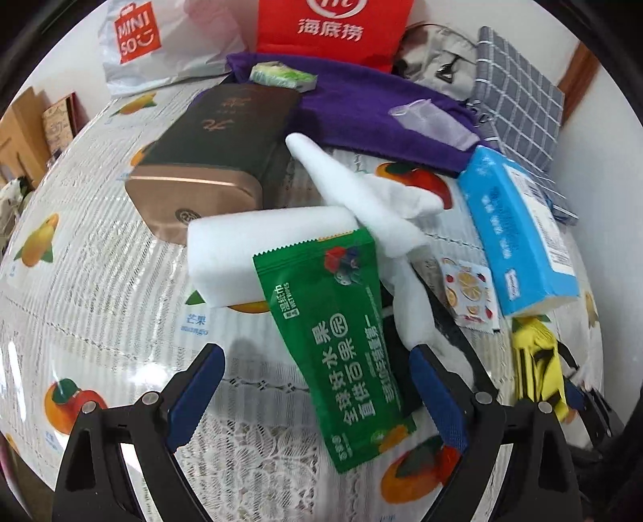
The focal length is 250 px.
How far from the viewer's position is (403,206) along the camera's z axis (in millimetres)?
130

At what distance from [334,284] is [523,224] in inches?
6.43

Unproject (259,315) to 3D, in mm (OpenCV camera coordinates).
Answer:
(-33, 21, 138)

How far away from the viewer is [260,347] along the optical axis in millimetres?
131

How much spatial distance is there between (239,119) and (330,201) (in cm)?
7.6

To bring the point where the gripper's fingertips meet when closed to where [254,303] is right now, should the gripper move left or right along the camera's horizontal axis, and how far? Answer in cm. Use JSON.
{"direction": "left", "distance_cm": 3.7}

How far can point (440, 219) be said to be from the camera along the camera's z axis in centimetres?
19.8

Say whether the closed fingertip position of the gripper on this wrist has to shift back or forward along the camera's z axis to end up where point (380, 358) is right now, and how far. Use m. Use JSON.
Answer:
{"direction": "back", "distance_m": 0.020}

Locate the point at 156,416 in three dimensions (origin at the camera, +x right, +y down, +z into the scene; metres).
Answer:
(-0.052, 0.045, 0.059)

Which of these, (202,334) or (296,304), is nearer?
(296,304)

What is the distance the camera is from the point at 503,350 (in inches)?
5.99

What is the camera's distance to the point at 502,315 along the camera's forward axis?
0.541ft

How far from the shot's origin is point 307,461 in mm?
108

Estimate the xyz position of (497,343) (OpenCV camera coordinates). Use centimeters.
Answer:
(14.3, 5.2, 15.4)

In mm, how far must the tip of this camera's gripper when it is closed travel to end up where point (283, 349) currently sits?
19

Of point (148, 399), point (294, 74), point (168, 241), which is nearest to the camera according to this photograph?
point (148, 399)

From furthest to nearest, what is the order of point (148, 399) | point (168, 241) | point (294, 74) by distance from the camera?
point (294, 74), point (168, 241), point (148, 399)

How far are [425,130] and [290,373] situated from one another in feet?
0.99

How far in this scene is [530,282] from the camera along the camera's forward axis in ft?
0.44

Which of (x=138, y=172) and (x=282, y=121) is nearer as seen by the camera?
(x=138, y=172)

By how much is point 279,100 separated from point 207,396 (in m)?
0.18

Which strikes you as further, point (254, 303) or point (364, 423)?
point (254, 303)

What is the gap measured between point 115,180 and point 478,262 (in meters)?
0.35

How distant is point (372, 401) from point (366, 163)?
19.6cm

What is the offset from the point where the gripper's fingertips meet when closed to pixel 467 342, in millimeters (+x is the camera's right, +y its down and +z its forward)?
(106, 11, 18)

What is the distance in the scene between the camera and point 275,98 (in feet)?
0.45

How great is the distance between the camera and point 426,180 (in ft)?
0.71
